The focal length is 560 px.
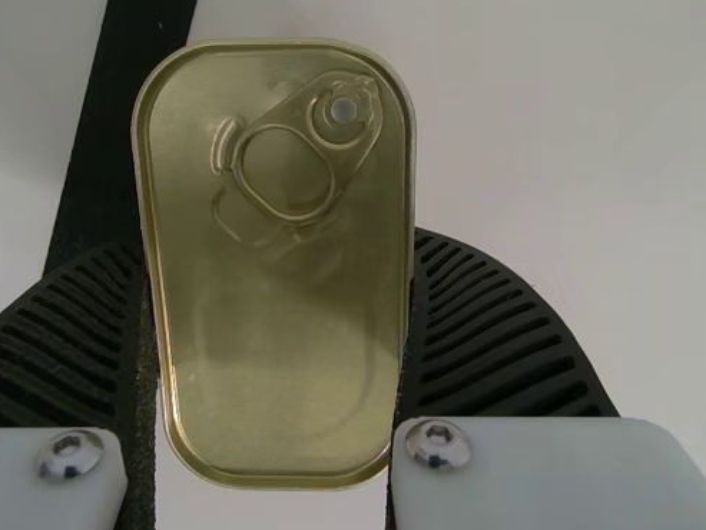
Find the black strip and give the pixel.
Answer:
(138,83)

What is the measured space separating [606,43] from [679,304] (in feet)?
0.37

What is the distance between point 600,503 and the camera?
0.06 m

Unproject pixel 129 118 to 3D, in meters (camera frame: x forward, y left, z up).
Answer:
(0.163, 0.067, 0.044)

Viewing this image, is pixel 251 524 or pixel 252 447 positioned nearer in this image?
pixel 252 447

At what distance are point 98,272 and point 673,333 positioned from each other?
234 millimetres

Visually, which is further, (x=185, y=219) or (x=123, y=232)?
(x=123, y=232)

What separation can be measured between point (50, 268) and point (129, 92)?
0.189 ft

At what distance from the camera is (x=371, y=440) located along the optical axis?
11.4 cm

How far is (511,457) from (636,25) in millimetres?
208

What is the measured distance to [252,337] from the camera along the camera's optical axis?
0.11 meters

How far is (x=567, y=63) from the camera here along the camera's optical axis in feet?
0.68

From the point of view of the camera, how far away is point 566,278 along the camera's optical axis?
223mm

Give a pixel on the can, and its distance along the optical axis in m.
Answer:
(274,328), 0.108 m

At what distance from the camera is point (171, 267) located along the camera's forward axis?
10.5cm

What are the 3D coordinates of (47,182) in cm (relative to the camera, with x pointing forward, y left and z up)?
(16.0, 9.0, 2.4)

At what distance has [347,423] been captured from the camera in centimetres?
11.3

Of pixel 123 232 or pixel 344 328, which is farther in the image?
pixel 123 232

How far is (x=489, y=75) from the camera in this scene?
19.8 centimetres
